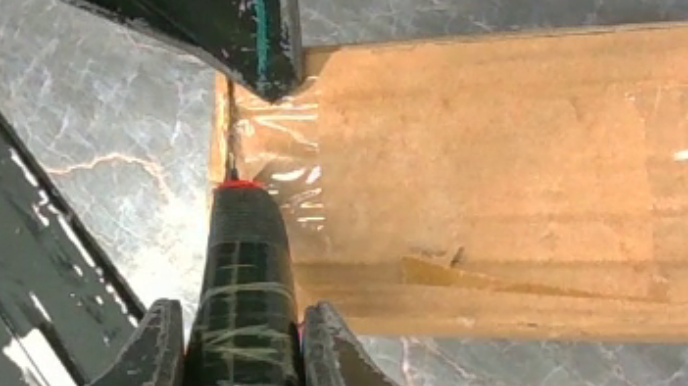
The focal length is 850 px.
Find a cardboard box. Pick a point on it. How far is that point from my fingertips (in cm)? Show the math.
Where the fingertips would meet: at (249, 317), depth ≈ 15.0 cm
Cardboard box: at (577, 185), depth ≈ 21.3 cm
Forward = object depth − fingertip depth = 21.3 − 15.0 = 6.3 cm
Right of the fingertips ≈ 8.2 cm
Down from the fingertips ≈ -2.6 cm
Distance = √(forward² + right² + down²) = √(6.3² + 8.2² + (-2.6)²) = 10.7 cm
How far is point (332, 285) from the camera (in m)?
0.230
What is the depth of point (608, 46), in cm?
21.1
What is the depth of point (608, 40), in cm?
21.1
